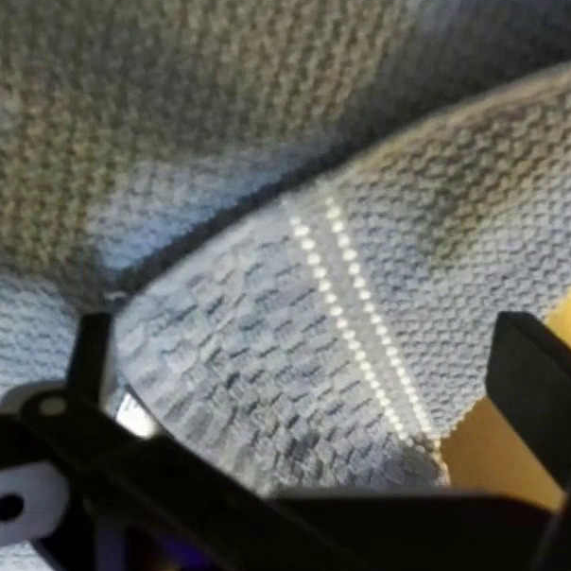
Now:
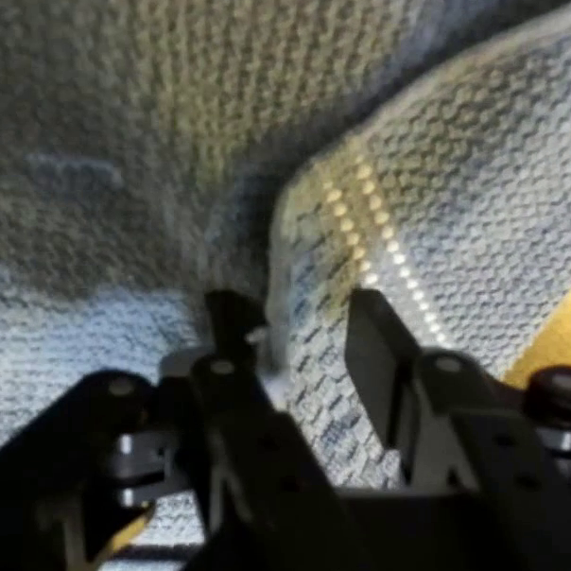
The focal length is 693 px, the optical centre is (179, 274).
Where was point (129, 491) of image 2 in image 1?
on the gripper
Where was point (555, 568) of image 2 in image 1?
on the gripper
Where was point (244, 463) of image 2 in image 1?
on the gripper
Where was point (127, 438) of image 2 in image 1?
on the gripper
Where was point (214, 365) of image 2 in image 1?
on the gripper
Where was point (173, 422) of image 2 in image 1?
on the gripper
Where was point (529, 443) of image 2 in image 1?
on the gripper
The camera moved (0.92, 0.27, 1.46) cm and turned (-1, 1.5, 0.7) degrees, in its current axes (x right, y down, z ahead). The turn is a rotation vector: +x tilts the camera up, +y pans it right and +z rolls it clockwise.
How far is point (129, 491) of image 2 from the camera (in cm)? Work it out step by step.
Same point in image 1: it moves with the camera, so can't triangulate
Estimated depth ≈ 11.8 cm
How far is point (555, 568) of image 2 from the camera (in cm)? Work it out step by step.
Same point in image 1: it moves with the camera, so can't triangulate
Estimated depth ≈ 7.3 cm
